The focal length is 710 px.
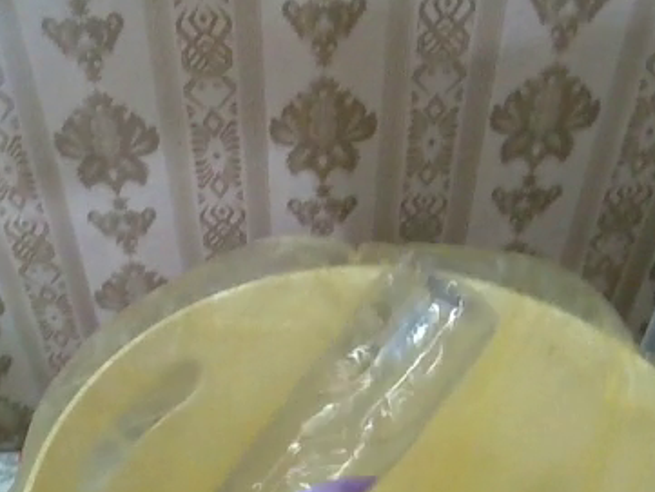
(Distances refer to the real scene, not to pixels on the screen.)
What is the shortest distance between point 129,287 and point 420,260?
0.868ft

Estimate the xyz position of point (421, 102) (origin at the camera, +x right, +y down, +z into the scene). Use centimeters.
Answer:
(5.8, -8.9, 46.5)

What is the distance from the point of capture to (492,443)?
0.371 meters

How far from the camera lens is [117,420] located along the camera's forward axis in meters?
0.300

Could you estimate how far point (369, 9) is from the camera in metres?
0.427

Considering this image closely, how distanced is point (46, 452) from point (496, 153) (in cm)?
35.2

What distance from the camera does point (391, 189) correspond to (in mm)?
502

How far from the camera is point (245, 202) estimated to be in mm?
495

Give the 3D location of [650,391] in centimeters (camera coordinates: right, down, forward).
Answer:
(12.7, 5.8, 29.4)

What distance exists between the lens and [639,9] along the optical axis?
0.445 m

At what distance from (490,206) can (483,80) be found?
96 mm

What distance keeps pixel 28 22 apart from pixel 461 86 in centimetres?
26.5

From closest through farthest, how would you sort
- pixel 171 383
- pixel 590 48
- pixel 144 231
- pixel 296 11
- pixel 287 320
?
pixel 171 383, pixel 287 320, pixel 296 11, pixel 590 48, pixel 144 231

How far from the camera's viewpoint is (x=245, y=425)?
14.34 inches

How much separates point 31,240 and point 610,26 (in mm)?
401

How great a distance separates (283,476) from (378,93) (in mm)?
258

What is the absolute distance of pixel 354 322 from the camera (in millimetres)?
344

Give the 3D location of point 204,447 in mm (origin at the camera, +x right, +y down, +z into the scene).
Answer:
(-63, 103, 352)

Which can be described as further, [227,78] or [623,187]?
[623,187]

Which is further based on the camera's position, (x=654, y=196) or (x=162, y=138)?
(x=654, y=196)

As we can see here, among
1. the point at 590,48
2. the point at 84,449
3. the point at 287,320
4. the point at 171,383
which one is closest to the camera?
the point at 84,449

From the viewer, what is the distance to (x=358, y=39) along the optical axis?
0.436 metres

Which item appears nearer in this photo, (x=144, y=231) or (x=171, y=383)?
(x=171, y=383)
